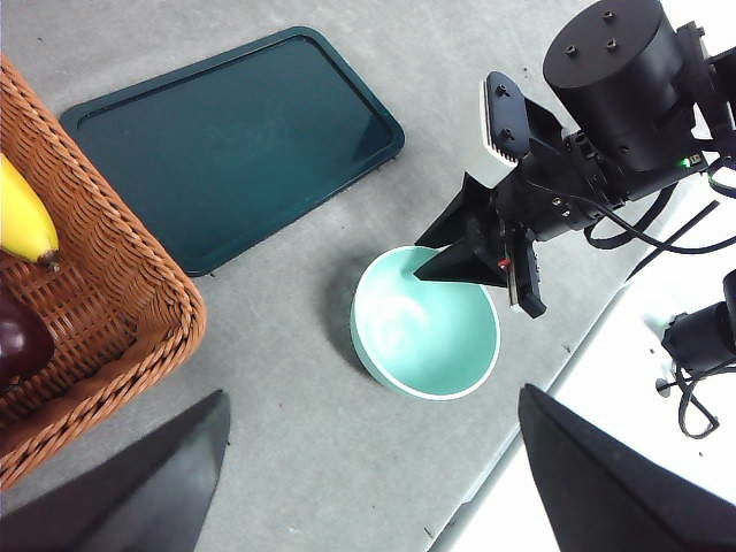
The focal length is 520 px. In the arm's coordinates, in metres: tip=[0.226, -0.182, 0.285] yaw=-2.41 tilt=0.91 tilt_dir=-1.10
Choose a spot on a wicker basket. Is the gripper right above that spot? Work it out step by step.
Wicker basket: at (121, 309)
Where the gripper would land: (249, 510)
Gap right in the image ≈ -0.100 m
Gap up in the image ≈ 0.117 m
Image right, in the arm's axes = (cos(yaw), sin(yaw)) = (cos(-2.41), sin(-2.41)) = (-0.744, -0.668)
Image up, in the arm's axes = (-sin(yaw), cos(yaw)) = (0.668, -0.744)
Move = gap right × image right + gap up × image up = -0.100 × (-0.744, -0.668) + 0.117 × (0.668, -0.744) = (0.153, -0.020) m
New position = tip + move = (0.226, -0.182) + (0.153, -0.020) = (0.379, -0.202) m
Length of the move = √(0.153² + (-0.020)²) = 0.154 m
Lined up (within 0.02 m)? 0.154 ≥ 0.02, so no
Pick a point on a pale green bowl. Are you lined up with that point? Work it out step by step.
Pale green bowl: at (426, 336)
Where the gripper would land: (249, 510)
Gap right in the image ≈ 0.131 m
Gap up in the image ≈ 0.137 m
Image right, in the arm's axes = (cos(yaw), sin(yaw)) = (cos(-2.41), sin(-2.41)) = (-0.744, -0.668)
Image up, in the arm's axes = (-sin(yaw), cos(yaw)) = (0.668, -0.744)
Move = gap right × image right + gap up × image up = 0.131 × (-0.744, -0.668) + 0.137 × (0.668, -0.744) = (-0.006, -0.189) m
New position = tip + move = (0.226, -0.182) + (-0.006, -0.189) = (0.220, -0.371) m
Length of the move = √((-0.006)² + (-0.189)²) = 0.189 m
Lined up (within 0.02 m)? 0.189 ≥ 0.02, so no
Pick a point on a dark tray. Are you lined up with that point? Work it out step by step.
Dark tray: at (221, 148)
Where the gripper would land: (249, 510)
Gap right in the image ≈ -0.058 m
Gap up in the image ≈ 0.274 m
Image right, in the arm's axes = (cos(yaw), sin(yaw)) = (cos(-2.41), sin(-2.41)) = (-0.744, -0.668)
Image up, in the arm's axes = (-sin(yaw), cos(yaw)) = (0.668, -0.744)
Move = gap right × image right + gap up × image up = -0.058 × (-0.744, -0.668) + 0.274 × (0.668, -0.744) = (0.226, -0.165) m
New position = tip + move = (0.226, -0.182) + (0.226, -0.165) = (0.452, -0.347) m
Length of the move = √(0.226² + (-0.165)²) = 0.280 m
Lined up (within 0.02 m)? 0.280 ≥ 0.02, so no
